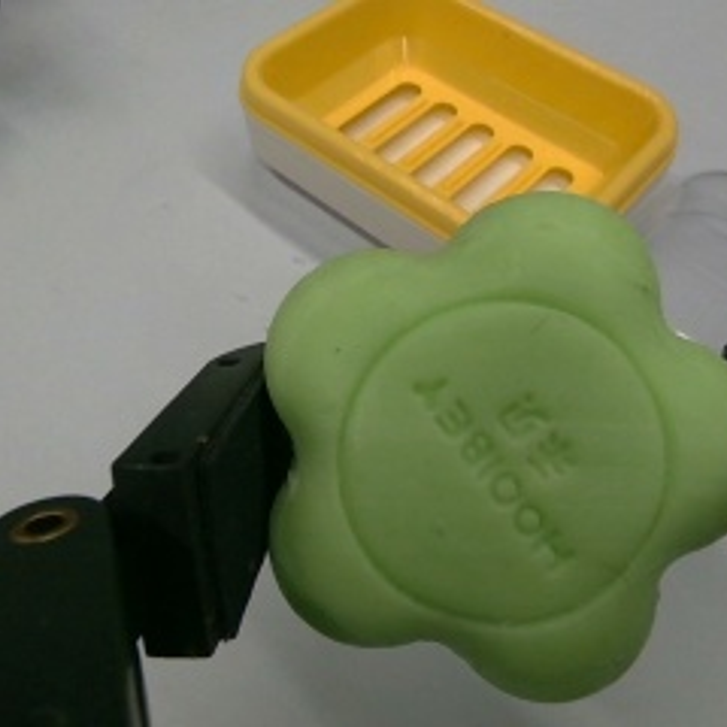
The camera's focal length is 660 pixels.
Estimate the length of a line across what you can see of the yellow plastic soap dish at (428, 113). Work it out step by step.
Physical size: about 13.6 cm
Opposite edges: (249, 124), (673, 124)
Size in pixels = 673 - 249 = 424 px
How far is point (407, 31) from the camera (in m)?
0.26
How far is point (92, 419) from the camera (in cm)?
18.5
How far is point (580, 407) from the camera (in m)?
0.07
